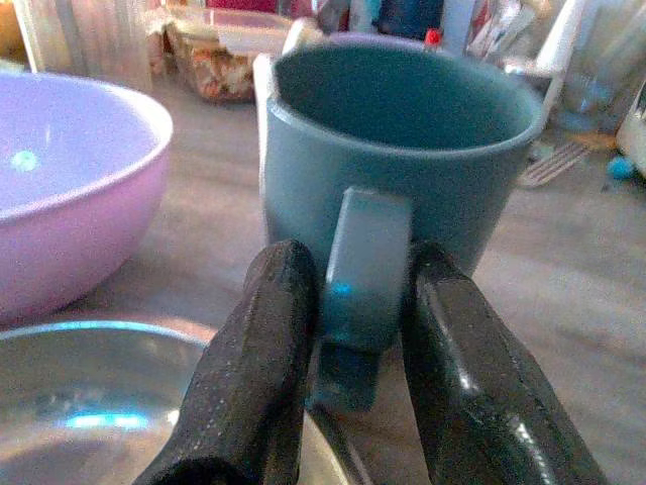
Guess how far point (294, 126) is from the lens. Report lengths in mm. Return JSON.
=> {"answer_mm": 99}
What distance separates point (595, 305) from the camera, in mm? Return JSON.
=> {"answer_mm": 196}
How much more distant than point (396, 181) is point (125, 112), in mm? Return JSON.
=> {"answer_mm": 95}
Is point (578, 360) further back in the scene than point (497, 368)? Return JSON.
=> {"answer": true}
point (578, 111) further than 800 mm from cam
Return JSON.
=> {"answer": false}
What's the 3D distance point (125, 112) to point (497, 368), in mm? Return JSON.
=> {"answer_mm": 186}
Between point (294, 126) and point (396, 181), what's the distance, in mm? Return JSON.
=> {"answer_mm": 29}
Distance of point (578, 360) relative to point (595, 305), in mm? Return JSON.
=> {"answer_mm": 42}
